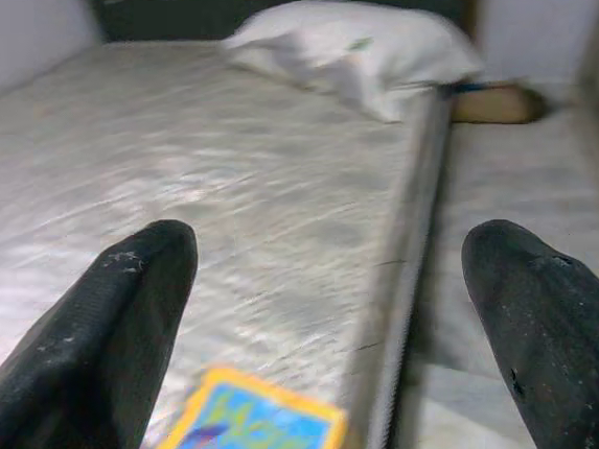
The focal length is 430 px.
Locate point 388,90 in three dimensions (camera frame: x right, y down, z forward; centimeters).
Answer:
(18.6, -28.1, 88.1)

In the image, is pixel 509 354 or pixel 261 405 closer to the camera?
pixel 509 354

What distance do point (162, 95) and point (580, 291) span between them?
91.7cm

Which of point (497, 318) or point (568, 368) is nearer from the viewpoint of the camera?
point (568, 368)

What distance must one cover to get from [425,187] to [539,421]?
2.361ft

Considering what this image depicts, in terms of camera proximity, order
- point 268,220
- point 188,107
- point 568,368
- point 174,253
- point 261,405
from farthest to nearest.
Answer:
point 188,107 → point 268,220 → point 261,405 → point 174,253 → point 568,368

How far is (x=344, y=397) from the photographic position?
1.330ft

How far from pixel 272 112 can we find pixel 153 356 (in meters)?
0.732

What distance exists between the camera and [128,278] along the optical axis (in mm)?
69

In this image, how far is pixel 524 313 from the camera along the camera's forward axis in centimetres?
7.6

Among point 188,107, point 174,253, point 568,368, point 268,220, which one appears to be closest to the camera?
point 568,368

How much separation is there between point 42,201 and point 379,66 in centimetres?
66.2

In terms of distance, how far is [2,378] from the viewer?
0.183 ft

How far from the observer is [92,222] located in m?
0.585

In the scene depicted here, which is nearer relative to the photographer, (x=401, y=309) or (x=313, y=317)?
(x=313, y=317)

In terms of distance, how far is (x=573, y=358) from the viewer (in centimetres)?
6.4

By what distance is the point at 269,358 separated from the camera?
40.1cm

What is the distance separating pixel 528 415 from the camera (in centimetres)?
7.5

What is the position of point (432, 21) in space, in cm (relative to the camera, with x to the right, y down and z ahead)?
(30.0, -45.9, 94.4)

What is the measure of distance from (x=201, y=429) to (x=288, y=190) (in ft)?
1.059

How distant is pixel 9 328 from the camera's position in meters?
0.466

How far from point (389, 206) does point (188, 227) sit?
53.2 centimetres

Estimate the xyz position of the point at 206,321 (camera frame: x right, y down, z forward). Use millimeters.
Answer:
(-97, 101, 443)
